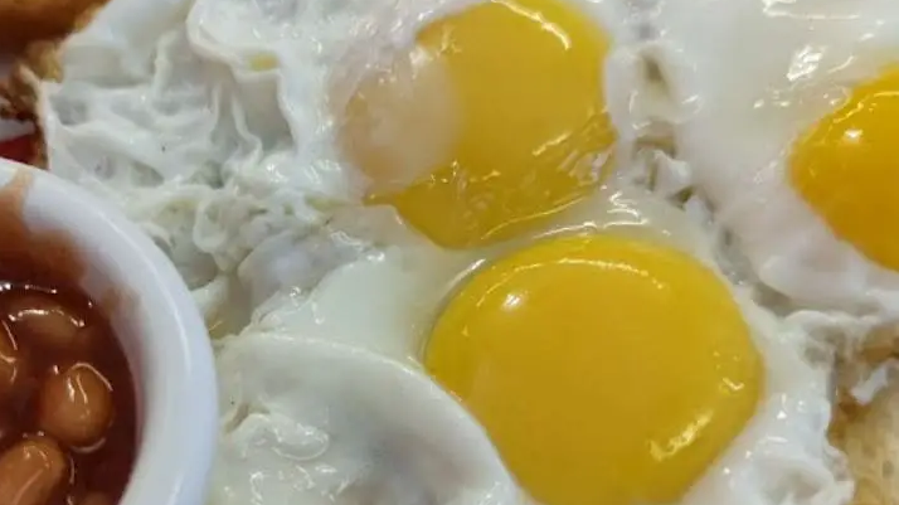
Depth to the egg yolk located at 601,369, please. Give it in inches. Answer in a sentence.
Its depth is about 9.8 in.
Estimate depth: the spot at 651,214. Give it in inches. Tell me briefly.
10.5 in, roughly.
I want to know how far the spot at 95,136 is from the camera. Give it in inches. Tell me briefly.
Roughly 10.9 in.
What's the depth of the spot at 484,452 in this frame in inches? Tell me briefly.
Looks like 9.6 in.
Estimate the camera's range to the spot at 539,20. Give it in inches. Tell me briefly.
Somewhere near 10.8 in.
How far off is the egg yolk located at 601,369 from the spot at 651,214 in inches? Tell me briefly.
About 1.1 in.
